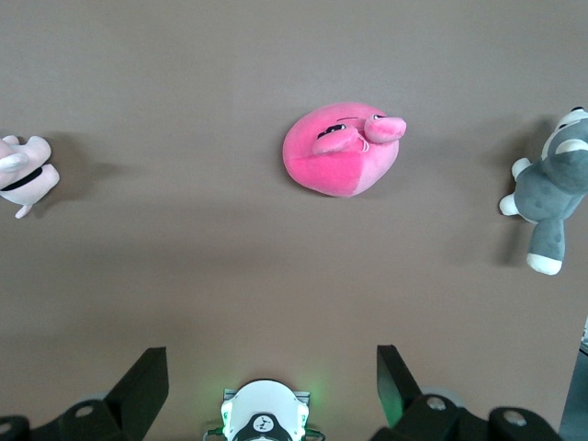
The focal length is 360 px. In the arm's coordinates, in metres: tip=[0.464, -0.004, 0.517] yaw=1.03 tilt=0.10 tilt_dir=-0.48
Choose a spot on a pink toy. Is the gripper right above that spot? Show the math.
Pink toy: pixel (342, 146)
Where the gripper would land: (286, 195)
Offset right in the image ≈ 0.081 m
Offset up in the image ≈ 0.091 m
Image right, in the arm's axes = (cos(yaw), sin(yaw)) = (cos(1.03), sin(1.03)) = (0.515, 0.857)
Image up, in the arm's axes = (-sin(yaw), cos(yaw)) = (-0.857, 0.515)
Move = offset right × image right + offset up × image up = 0.081 × (0.515, 0.857) + 0.091 × (-0.857, 0.515) = (-0.036, 0.116) m
New position = tip + move = (0.464, -0.004) + (-0.036, 0.116) = (0.428, 0.112) m
Distance to move = √((-0.036)² + 0.116²) = 0.121 m
Lined up (within 0.02 m)? 0.121 ≥ 0.02, so no
